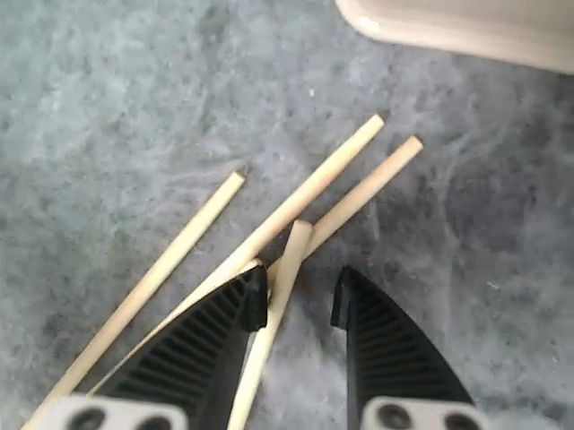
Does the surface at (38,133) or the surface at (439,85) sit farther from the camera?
The surface at (38,133)
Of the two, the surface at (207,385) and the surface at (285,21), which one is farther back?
The surface at (285,21)
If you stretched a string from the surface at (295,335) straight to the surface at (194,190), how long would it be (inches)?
2.3 inches
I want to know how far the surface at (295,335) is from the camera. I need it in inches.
5.2 inches
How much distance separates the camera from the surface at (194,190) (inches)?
5.3 inches
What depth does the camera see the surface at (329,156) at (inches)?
4.8 inches
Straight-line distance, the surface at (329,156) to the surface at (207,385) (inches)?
2.8 inches
